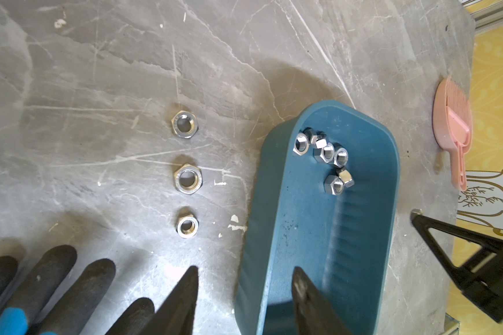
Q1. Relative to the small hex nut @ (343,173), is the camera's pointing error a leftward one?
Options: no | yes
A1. yes

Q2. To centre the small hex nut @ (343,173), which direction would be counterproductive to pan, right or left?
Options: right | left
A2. left

